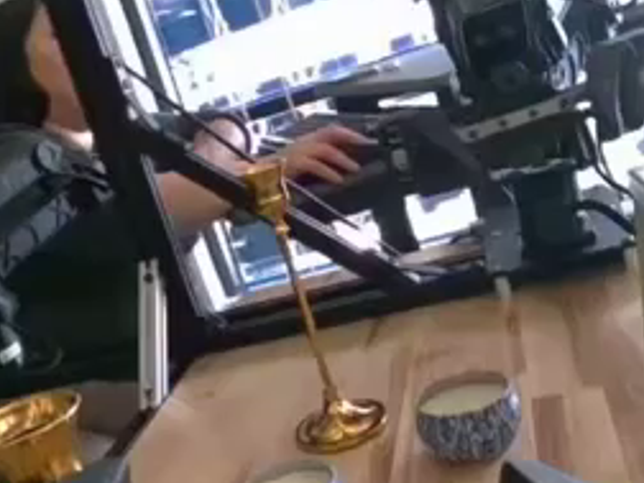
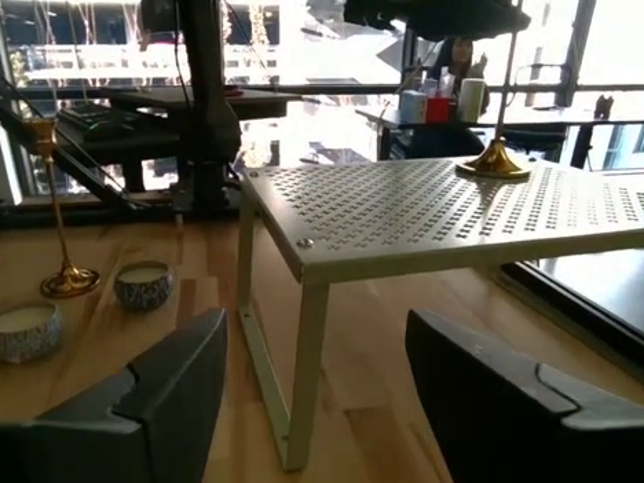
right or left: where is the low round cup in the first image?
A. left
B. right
B.
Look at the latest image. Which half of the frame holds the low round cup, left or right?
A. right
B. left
B.
